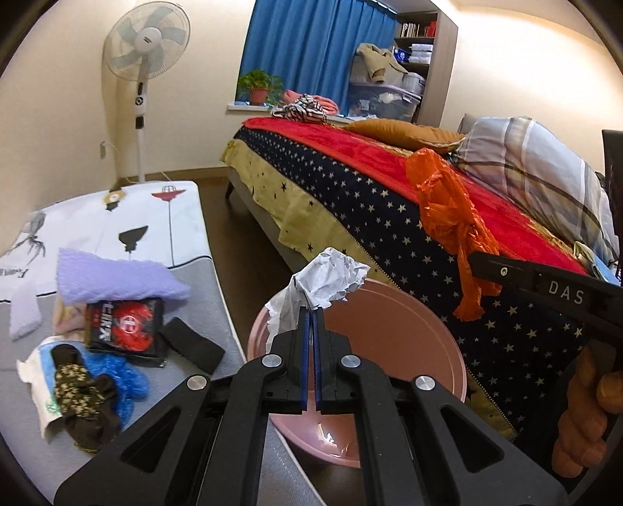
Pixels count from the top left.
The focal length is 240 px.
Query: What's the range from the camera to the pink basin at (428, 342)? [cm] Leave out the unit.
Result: 28.5
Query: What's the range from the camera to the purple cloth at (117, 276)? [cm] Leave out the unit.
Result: 17.4
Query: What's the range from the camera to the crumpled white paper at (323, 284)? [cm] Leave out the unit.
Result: 13.6
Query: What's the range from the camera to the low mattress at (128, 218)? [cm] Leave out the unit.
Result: 33.7
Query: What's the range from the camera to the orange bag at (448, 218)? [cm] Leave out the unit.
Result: 15.5
